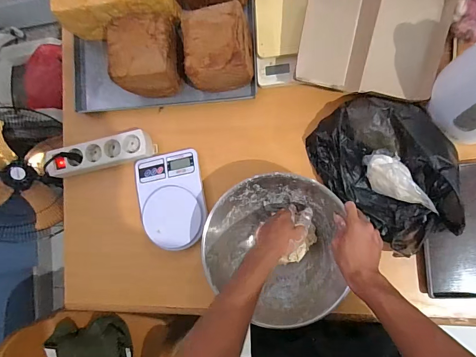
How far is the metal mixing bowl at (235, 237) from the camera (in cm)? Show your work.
Edge pixels: (274, 172), (274, 329)
Real size ~ 29.1 cm
Size in the image = 329 - 172 = 157 px
Focal length ~ 320 px
Depth = focal length * real size / size in the image = 320 * 29.1 / 157 = 59.3 cm
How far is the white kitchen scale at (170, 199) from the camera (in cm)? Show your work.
Edge pixels: (162, 154), (178, 251)
Real size ~ 20.3 cm
Size in the image = sqrt((178 - 162)**2 + (251 - 154)**2) = 98 px
Depth = focal length * real size / size in the image = 320 * 20.3 / 98 = 66.3 cm
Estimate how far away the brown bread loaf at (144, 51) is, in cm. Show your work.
Edge pixels: (147, 14), (147, 98)
Real size ~ 15.7 cm
Size in the image = 98 - 14 = 84 px
Depth = focal length * real size / size in the image = 320 * 15.7 / 84 = 59.8 cm
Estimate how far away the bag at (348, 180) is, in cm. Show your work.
Edge pixels: (351, 98), (459, 234)
Real size ~ 30.4 cm
Size in the image = sqrt((459 - 351)**2 + (234 - 98)**2) = 174 px
Depth = focal length * real size / size in the image = 320 * 30.4 / 174 = 55.9 cm
